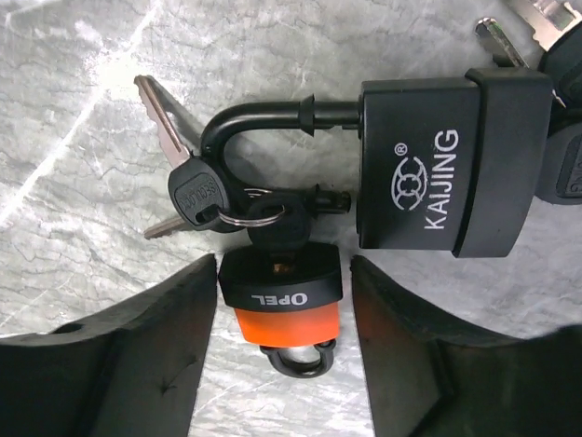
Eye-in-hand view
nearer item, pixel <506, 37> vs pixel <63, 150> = pixel <506, 37>
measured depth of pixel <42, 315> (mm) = 185
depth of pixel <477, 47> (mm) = 108
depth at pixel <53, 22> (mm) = 113
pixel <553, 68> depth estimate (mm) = 102
